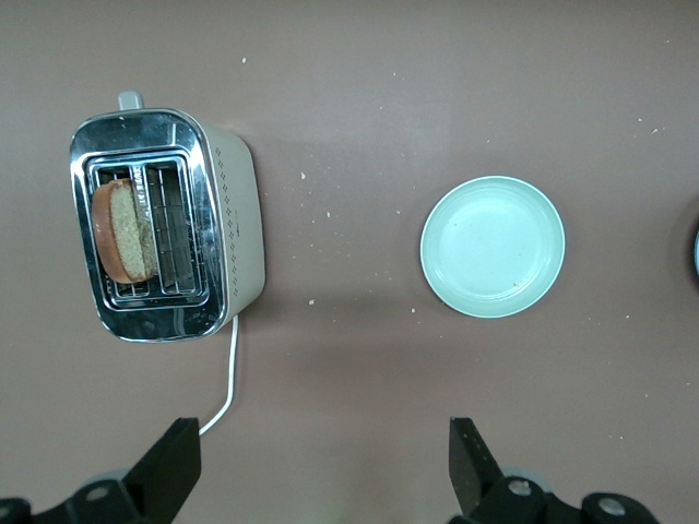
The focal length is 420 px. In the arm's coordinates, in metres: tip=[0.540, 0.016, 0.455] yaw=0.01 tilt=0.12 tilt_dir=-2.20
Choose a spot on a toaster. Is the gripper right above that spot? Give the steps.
Toaster: pixel (190, 169)
Spot straight below the gripper: (368, 250)
Offset right in the picture ≈ -0.175 m
Offset up in the picture ≈ 0.112 m
Picture right, in the arm's axes = (cos(yaw), sin(yaw)) = (cos(0.01), sin(0.01)) = (1.000, 0.010)
Picture up, in the arm's axes = (-sin(yaw), cos(yaw)) = (-0.010, 1.000)
Move = offset right × picture right + offset up × picture up = -0.175 × (1.000, 0.010) + 0.112 × (-0.010, 1.000) = (-0.176, 0.110) m
New position = tip + move = (0.540, 0.016) + (-0.176, 0.110) = (0.364, 0.126) m
Length of the move = √((-0.176)² + 0.110²) = 0.208 m
Lined up (within 0.02 m)? 0.208 ≥ 0.02, so no
